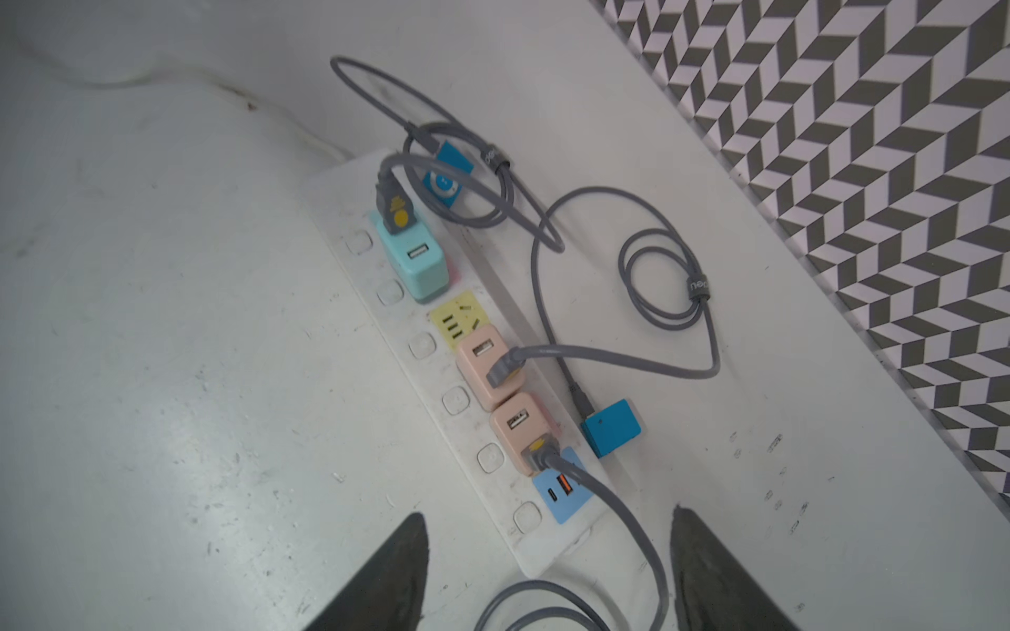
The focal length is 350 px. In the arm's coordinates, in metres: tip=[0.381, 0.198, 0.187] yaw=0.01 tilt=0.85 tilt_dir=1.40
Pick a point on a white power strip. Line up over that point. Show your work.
White power strip: pixel (383, 305)
Spot straight below the gripper: (489, 498)
Offset right in the image ≈ -0.080 m
Offset up in the image ≈ 0.113 m
Image right, in the arm's axes = (cos(yaw), sin(yaw)) = (cos(0.01), sin(0.01)) = (1.000, 0.010)
Image up, in the arm's axes = (-sin(yaw), cos(yaw)) = (-0.010, 1.000)
Move = offset right × image right + offset up × image up = -0.080 × (1.000, 0.010) + 0.113 × (-0.010, 1.000) = (-0.081, 0.112) m
Target = tip + move = (0.381, 0.198) + (-0.081, 0.112) = (0.300, 0.310) m
Length of the move = √((-0.081)² + 0.112²) = 0.138 m
Lined up to begin with (within 0.02 m)? 0.138 ≥ 0.02, so no
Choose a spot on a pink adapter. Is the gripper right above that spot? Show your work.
Pink adapter: pixel (519, 431)
Spot straight below the gripper: (489, 498)
Offset right in the image ≈ 0.015 m
Offset up in the image ≈ 0.037 m
Image right, in the arm's axes = (cos(yaw), sin(yaw)) = (cos(0.01), sin(0.01)) = (1.000, 0.010)
Image up, in the arm's axes = (-sin(yaw), cos(yaw)) = (-0.010, 1.000)
Move = offset right × image right + offset up × image up = 0.015 × (1.000, 0.010) + 0.037 × (-0.010, 1.000) = (0.015, 0.037) m
Target = tip + move = (0.381, 0.198) + (0.015, 0.037) = (0.396, 0.235) m
Length of the move = √(0.015² + 0.037²) = 0.040 m
Lined up (within 0.02 m)? 0.040 ≥ 0.02, so no
